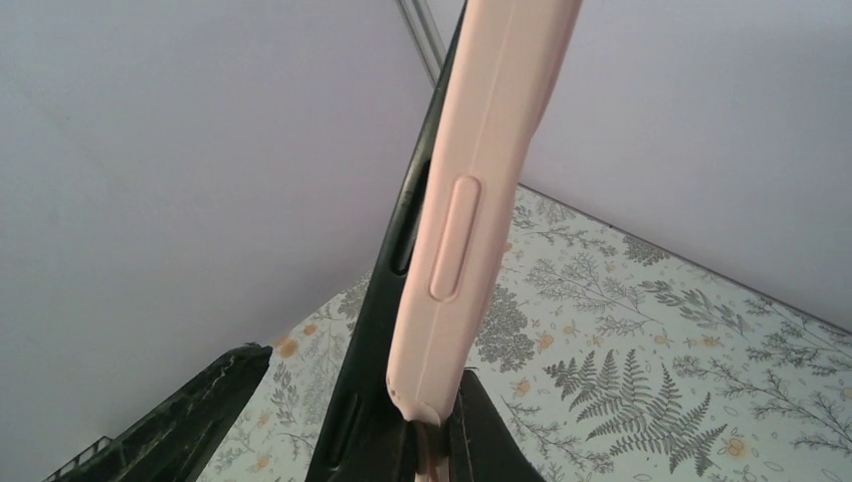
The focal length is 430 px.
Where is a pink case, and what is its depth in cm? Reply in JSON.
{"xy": [515, 30], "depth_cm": 5.1}
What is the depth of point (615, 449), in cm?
36.7
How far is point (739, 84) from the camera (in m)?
0.31
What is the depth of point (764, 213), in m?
0.36
